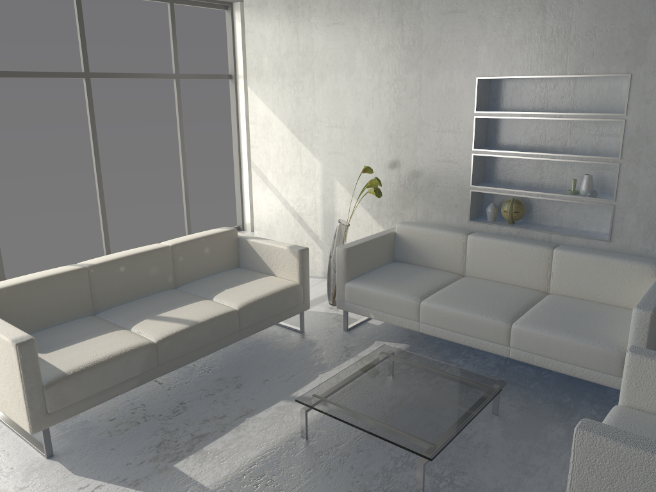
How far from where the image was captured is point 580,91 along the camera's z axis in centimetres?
360

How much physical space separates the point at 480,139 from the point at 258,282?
182 centimetres

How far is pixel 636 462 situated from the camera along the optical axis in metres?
1.66

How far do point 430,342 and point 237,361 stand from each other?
1.25 m

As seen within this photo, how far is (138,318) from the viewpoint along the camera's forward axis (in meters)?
3.19

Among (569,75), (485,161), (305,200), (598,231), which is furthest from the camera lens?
(305,200)

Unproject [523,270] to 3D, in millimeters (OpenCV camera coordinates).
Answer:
(1243, 153, 3607)

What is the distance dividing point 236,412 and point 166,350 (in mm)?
484

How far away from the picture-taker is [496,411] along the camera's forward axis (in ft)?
9.46

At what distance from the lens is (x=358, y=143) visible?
449 centimetres

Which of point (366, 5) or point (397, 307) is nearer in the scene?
point (397, 307)

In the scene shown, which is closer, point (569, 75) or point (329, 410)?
point (329, 410)

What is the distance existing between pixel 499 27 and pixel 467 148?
0.79 meters

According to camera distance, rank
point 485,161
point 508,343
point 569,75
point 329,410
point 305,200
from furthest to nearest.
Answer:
1. point 305,200
2. point 485,161
3. point 569,75
4. point 508,343
5. point 329,410

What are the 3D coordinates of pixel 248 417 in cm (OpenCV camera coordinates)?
(-40, 87, 289)

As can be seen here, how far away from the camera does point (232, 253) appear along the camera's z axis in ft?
13.3

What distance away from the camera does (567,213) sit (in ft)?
12.5

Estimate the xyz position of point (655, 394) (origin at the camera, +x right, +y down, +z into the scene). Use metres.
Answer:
(1.27, 0.58, 2.21)

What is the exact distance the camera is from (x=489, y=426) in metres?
2.79

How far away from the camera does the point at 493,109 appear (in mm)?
3973

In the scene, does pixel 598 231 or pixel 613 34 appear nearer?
pixel 613 34

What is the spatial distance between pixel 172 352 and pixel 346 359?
3.53 ft

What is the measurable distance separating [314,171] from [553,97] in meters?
1.99
